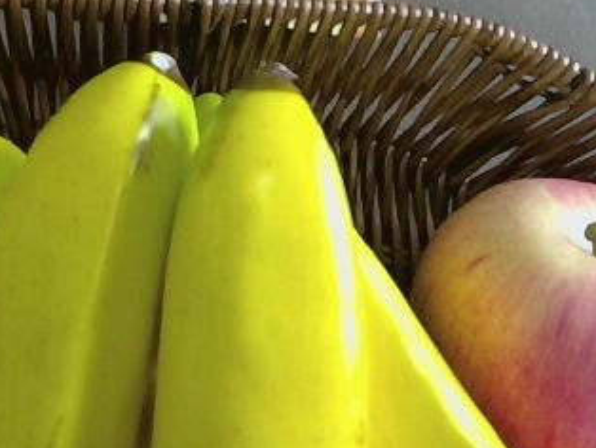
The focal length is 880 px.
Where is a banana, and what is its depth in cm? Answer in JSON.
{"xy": [259, 418], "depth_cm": 11.9}
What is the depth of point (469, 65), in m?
0.238
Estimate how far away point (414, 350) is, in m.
0.136
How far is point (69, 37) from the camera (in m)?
0.220
